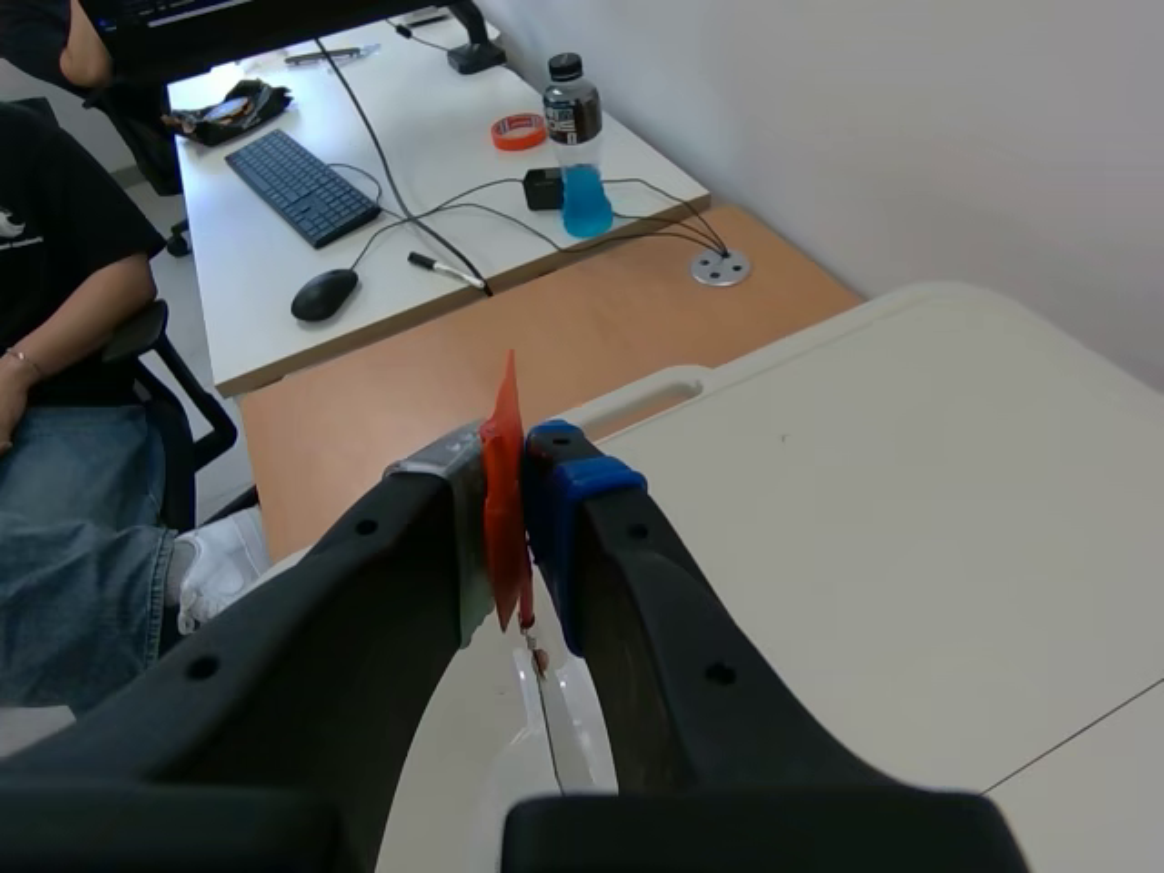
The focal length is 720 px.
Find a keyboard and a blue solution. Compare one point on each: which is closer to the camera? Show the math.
Keyboard: pixel (313, 199), depth: about 109.9 cm
Blue solution: pixel (588, 213), depth: about 95.8 cm
Depths: 95.8 < 109.9
Answer: blue solution
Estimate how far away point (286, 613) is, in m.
0.072
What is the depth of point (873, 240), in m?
0.770
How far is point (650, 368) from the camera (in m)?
0.799
